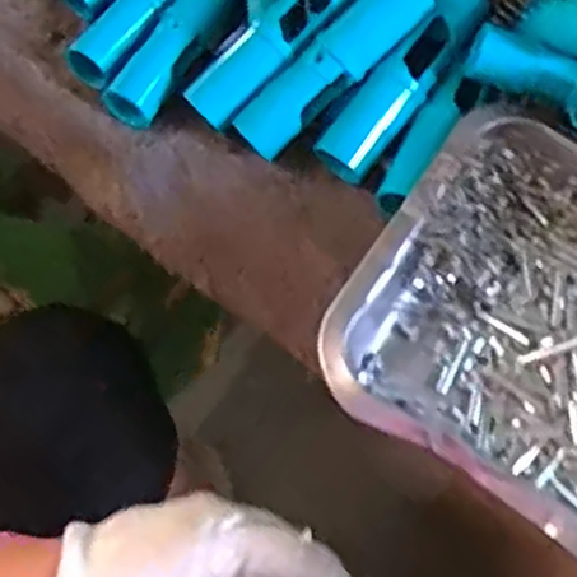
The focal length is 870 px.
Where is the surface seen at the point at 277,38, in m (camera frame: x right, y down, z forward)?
(-0.006, -0.132, 0.449)

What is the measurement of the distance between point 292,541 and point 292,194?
17.1 centimetres

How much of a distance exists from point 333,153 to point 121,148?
117 millimetres

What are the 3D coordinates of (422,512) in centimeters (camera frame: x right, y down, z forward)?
(15.4, 25.4, 108.7)

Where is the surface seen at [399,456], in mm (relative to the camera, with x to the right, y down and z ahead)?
(129, 191, 1086)

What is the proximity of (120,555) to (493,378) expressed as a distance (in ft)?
0.58

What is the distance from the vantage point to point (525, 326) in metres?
0.41

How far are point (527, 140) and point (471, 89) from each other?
0.05 metres

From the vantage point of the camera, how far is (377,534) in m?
1.09

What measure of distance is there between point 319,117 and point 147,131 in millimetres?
93

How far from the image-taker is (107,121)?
46.6cm

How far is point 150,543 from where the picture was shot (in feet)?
1.20

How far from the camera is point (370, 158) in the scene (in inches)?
17.43

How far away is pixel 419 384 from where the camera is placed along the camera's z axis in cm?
40.7

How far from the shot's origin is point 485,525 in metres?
1.07

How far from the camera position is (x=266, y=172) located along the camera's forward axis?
46.0cm

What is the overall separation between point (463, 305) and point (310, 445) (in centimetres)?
68.0

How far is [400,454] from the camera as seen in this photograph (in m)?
1.09
